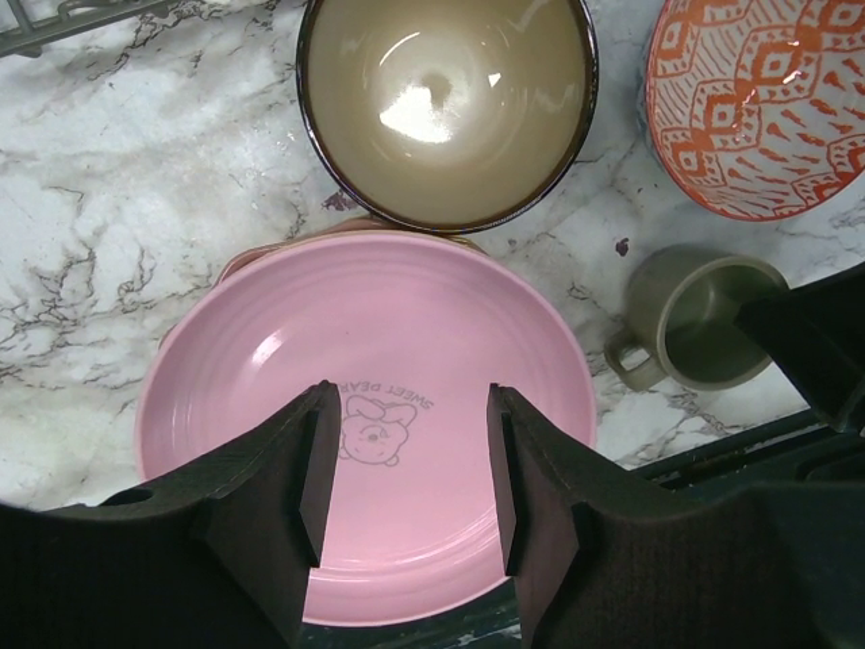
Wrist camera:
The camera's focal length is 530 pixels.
### If you covered the half of the photo that doesn't show the part of the red-patterned bowl near (754, 81), which half would stay visible, left or right? Format: JSON
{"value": "right"}

### If this photo were rotated 90 degrees counterclockwise, would the red-patterned bowl near (754, 81) end up nearer the bottom or top? Format: JSON
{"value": "top"}

